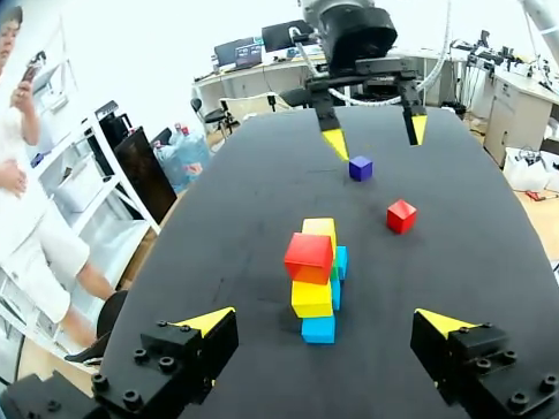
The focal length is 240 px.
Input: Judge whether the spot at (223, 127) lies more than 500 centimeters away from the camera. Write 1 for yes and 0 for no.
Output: 0
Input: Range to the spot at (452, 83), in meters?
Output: 1.937 meters
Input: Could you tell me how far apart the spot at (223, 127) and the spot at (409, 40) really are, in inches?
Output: 91.4 inches
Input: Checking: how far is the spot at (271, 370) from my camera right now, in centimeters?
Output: 22.2 centimeters
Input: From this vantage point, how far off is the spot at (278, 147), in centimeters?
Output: 57.6 centimeters
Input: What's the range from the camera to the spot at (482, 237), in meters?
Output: 0.261 meters
